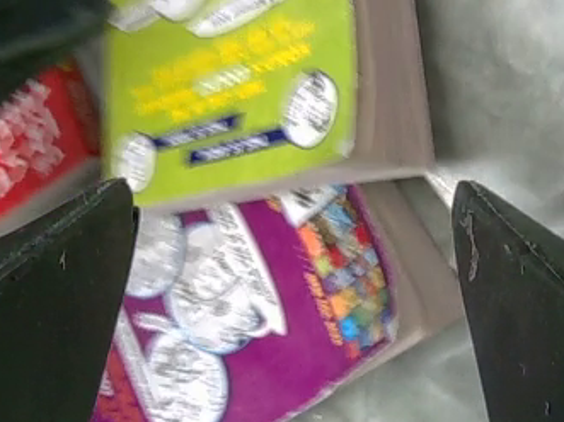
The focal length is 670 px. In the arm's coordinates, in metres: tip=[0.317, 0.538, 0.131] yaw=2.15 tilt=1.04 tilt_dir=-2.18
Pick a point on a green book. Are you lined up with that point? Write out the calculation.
Green book: pixel (264, 67)
Going straight down, the gripper lands at: (464, 180)
Offset right in the picture ≈ -0.047 m
Offset up in the picture ≈ 0.038 m
Picture right, in the arm's axes = (cos(yaw), sin(yaw)) = (cos(2.15), sin(2.15)) = (-0.547, 0.837)
Picture up, in the arm's axes = (-sin(yaw), cos(yaw)) = (-0.837, -0.547)
Move = offset right × picture right + offset up × picture up = -0.047 × (-0.547, 0.837) + 0.038 × (-0.837, -0.547) = (-0.006, -0.060) m
Goal = tip + move = (0.317, 0.538) + (-0.006, -0.060) = (0.311, 0.478) m
Distance to move = √((-0.006)² + (-0.060)²) = 0.060 m
Lined up (within 0.02 m)? 0.060 ≥ 0.02, so no
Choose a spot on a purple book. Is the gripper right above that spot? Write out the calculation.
Purple book: pixel (258, 305)
Going straight down, the gripper lands at: (464, 180)
Offset right in the picture ≈ -0.071 m
Offset up in the picture ≈ -0.049 m
Picture right, in the arm's axes = (cos(yaw), sin(yaw)) = (cos(2.15), sin(2.15)) = (-0.547, 0.837)
Picture up, in the arm's axes = (-sin(yaw), cos(yaw)) = (-0.837, -0.547)
Move = offset right × picture right + offset up × picture up = -0.071 × (-0.547, 0.837) + (-0.049) × (-0.837, -0.547) = (0.080, -0.033) m
Goal = tip + move = (0.317, 0.538) + (0.080, -0.033) = (0.397, 0.505) m
Distance to move = √(0.080² + (-0.033)²) = 0.087 m
Lined up (within 0.02 m)? 0.087 ≥ 0.02, so no
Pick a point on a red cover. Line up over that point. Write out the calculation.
Red cover: pixel (41, 136)
Going straight down, the gripper lands at: (464, 180)
Offset right in the picture ≈ -0.213 m
Offset up in the picture ≈ 0.016 m
Picture right, in the arm's axes = (cos(yaw), sin(yaw)) = (cos(2.15), sin(2.15)) = (-0.547, 0.837)
Picture up, in the arm's axes = (-sin(yaw), cos(yaw)) = (-0.837, -0.547)
Move = offset right × picture right + offset up × picture up = -0.213 × (-0.547, 0.837) + 0.016 × (-0.837, -0.547) = (0.103, -0.187) m
Goal = tip + move = (0.317, 0.538) + (0.103, -0.187) = (0.420, 0.351) m
Distance to move = √(0.103² + (-0.187)²) = 0.213 m
Lined up before the move (within 0.02 m)? 0.213 ≥ 0.02, so no
